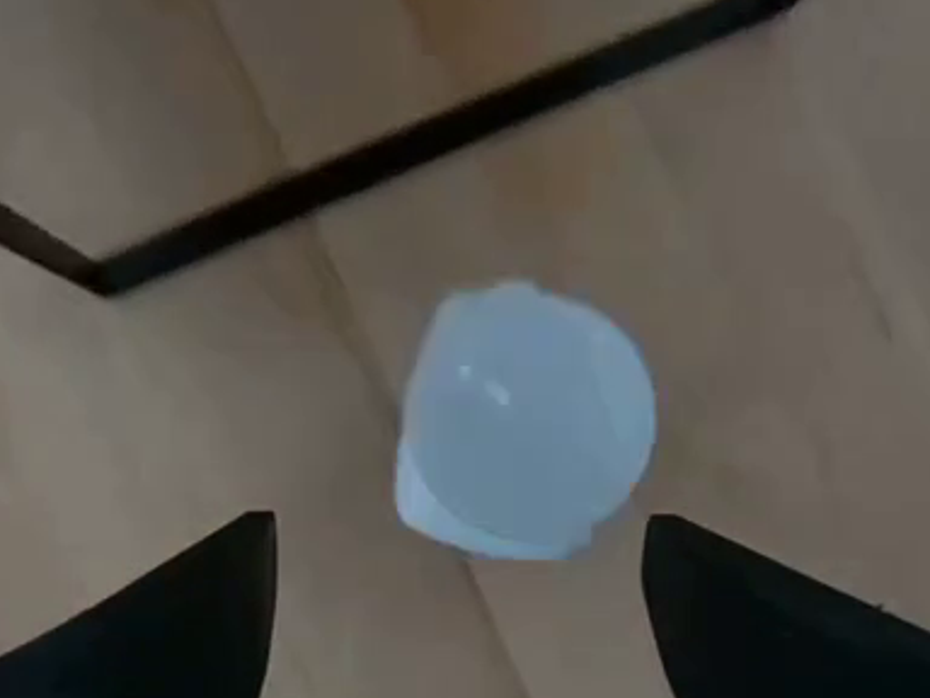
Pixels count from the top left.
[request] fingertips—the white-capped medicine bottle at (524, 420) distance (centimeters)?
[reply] I'd put it at 2.3 centimeters.
